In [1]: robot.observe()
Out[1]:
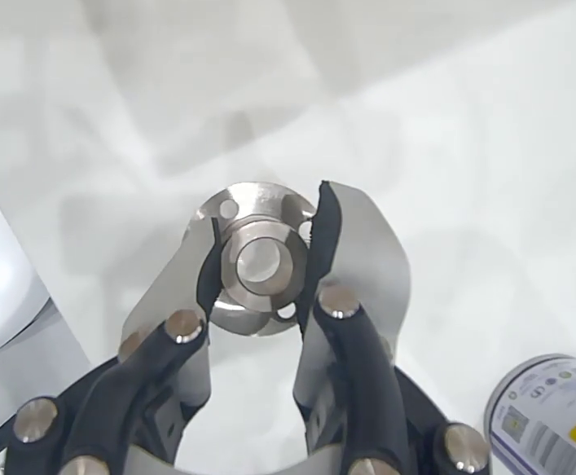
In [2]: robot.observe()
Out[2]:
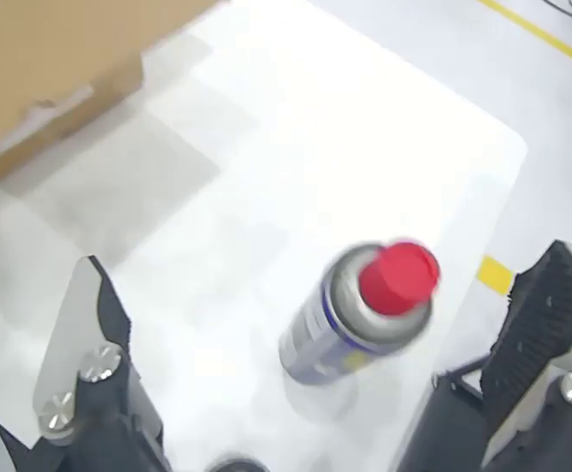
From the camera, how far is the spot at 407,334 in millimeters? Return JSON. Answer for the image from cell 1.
{"estimate_mm": 193}

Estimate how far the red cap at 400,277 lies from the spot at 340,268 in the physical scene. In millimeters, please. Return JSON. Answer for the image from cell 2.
{"estimate_mm": 42}

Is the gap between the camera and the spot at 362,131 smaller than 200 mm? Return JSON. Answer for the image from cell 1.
{"estimate": true}

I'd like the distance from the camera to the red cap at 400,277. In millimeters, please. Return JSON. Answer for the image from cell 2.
{"estimate_mm": 193}

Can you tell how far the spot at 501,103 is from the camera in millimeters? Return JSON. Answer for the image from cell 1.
{"estimate_mm": 183}

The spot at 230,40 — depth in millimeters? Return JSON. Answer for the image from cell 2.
{"estimate_mm": 521}

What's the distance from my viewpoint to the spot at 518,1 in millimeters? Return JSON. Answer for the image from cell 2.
{"estimate_mm": 2056}

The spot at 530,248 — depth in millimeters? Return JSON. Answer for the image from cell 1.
{"estimate_mm": 197}

